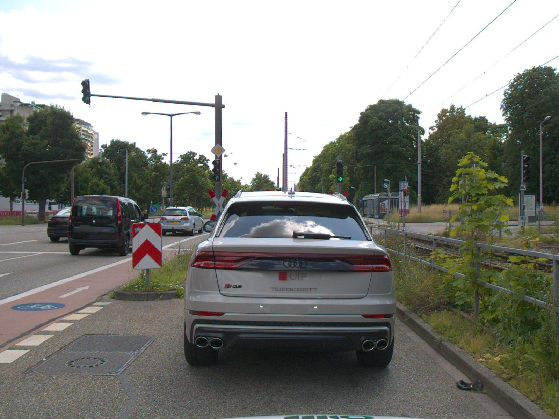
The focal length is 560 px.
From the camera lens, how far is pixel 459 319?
265 inches

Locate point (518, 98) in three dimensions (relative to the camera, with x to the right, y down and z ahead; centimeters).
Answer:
(3003, -1328, 6968)

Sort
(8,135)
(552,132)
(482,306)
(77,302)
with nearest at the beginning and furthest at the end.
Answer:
(482,306), (77,302), (8,135), (552,132)

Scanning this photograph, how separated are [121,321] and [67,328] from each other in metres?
0.68

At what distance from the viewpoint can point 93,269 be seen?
14.0 meters

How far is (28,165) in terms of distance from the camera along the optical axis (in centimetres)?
5828

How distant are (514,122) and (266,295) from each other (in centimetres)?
7505

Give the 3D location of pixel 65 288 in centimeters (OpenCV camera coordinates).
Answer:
(-395, 140, 1056)

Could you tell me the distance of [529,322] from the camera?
5.45 m

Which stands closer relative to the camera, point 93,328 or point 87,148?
point 93,328

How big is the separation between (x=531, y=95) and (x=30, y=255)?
67.3 m

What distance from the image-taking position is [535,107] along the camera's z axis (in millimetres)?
74258

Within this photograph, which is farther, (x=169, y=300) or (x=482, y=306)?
(x=169, y=300)

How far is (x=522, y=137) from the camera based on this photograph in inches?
2747

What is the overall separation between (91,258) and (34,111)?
51.8m

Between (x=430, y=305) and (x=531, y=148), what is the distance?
69.3 m

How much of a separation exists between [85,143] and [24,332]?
196ft

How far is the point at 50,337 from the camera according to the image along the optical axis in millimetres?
6532

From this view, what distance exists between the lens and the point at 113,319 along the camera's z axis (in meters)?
7.67

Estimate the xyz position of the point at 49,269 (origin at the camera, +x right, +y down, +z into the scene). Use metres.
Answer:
(-5.56, 1.38, 13.85)

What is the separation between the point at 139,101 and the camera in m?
22.3

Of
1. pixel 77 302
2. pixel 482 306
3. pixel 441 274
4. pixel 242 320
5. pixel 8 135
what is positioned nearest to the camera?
pixel 242 320

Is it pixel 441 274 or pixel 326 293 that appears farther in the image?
pixel 441 274
